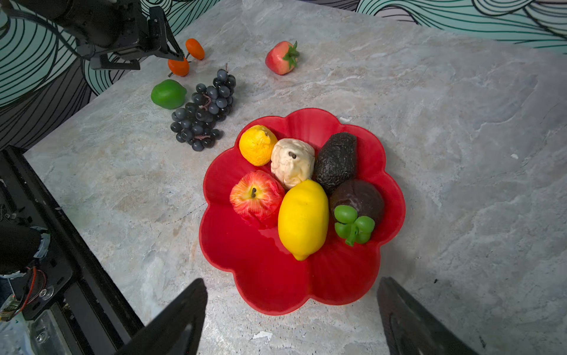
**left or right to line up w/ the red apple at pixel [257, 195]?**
left

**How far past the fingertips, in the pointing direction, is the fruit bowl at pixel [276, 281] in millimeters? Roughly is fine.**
92 mm

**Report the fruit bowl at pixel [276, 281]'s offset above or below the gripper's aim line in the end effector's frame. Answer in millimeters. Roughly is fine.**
117 mm down

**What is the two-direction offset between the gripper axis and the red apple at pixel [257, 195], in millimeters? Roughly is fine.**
40 mm left / 41 mm down

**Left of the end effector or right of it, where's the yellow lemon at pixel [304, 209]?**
right

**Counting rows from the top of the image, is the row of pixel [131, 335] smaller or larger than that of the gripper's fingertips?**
larger

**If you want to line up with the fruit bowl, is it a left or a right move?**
left

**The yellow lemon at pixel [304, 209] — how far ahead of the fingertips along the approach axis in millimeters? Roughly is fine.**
126 mm

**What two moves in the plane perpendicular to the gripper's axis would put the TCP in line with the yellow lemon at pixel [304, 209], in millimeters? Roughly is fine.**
16 mm right / 46 mm down

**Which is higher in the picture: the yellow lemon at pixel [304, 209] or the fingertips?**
the yellow lemon at pixel [304, 209]

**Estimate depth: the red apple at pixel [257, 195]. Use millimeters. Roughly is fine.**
243 mm

